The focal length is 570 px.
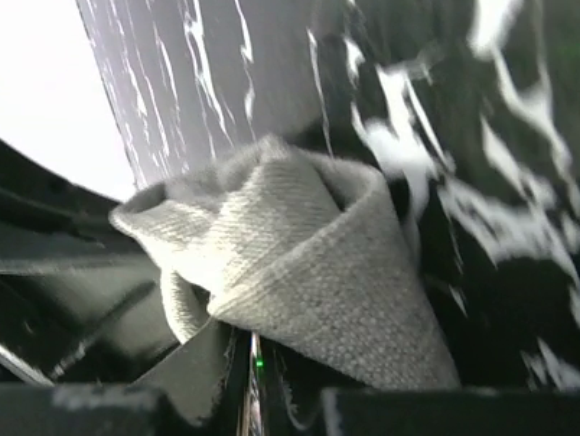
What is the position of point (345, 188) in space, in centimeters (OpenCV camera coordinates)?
(1.0, -0.5, 10.1)

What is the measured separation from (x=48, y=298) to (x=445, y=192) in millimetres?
142

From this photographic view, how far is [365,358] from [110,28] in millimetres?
322

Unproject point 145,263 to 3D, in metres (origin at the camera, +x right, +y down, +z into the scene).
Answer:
(-0.042, 0.013, 0.162)

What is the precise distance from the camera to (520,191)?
0.208 feet

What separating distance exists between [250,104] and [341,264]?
0.216 ft

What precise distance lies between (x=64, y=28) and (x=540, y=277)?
24.07 inches

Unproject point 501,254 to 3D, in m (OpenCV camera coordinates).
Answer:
(0.026, 0.004, 0.071)

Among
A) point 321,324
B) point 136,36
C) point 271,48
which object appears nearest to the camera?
point 321,324

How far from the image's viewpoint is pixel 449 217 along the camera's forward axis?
0.078m

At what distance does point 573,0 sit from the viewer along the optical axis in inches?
1.90

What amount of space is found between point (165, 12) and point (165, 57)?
0.031 metres

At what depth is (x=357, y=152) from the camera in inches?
3.81

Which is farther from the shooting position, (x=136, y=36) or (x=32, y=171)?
(x=136, y=36)

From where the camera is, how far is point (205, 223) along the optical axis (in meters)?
0.113

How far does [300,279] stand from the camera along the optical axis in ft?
0.293

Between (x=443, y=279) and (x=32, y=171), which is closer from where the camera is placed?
(x=443, y=279)

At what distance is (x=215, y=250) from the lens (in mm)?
106

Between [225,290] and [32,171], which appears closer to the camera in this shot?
[225,290]

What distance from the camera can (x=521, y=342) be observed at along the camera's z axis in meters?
0.074

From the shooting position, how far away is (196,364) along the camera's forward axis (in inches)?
3.39

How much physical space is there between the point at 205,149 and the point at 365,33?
142 mm

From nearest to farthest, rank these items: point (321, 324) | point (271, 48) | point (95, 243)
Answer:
point (321, 324)
point (271, 48)
point (95, 243)
